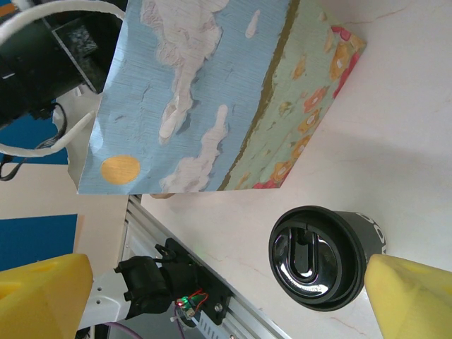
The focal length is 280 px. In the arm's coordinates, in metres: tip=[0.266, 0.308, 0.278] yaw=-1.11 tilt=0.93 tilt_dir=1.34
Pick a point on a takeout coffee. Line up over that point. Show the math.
Takeout coffee: at (318, 258)
Where the gripper would land: (415, 216)
Offset right in the image ≈ -0.043 m
Offset up in the image ≈ -0.028 m
Image right, in the arm's axes = (cos(yaw), sin(yaw)) = (cos(-1.11), sin(-1.11)) = (0.445, -0.896)
Image up, in the arm's axes = (-sin(yaw), cos(yaw)) = (0.896, 0.445)
Move = offset right · image right + offset up · image up = -0.043 · (0.445, -0.896) + (-0.028) · (0.896, 0.445) = (-0.044, 0.026) m
Goal = tip + move = (0.266, 0.308) + (-0.044, 0.026) = (0.222, 0.334) m
Length of the move = √((-0.044)² + 0.026²) = 0.051 m
Lined up before the move (within 0.02 m)? 0.051 ≥ 0.02, so no
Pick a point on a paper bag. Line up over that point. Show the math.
Paper bag: at (212, 91)
Where the gripper would land: (415, 216)
Offset right in the image ≈ -0.095 m
Offset up in the image ≈ 0.105 m
Image right, in the arm's axes = (cos(yaw), sin(yaw)) = (cos(-1.11), sin(-1.11)) = (0.445, -0.896)
Image up, in the arm's axes = (-sin(yaw), cos(yaw)) = (0.896, 0.445)
Move = offset right · image right + offset up · image up = -0.095 · (0.445, -0.896) + 0.105 · (0.896, 0.445) = (0.052, 0.132) m
Goal = tip + move = (0.266, 0.308) + (0.052, 0.132) = (0.318, 0.440) m
Length of the move = √(0.052² + 0.132²) = 0.142 m
Lined up before the move (within 0.02 m)? 0.142 ≥ 0.02, so no
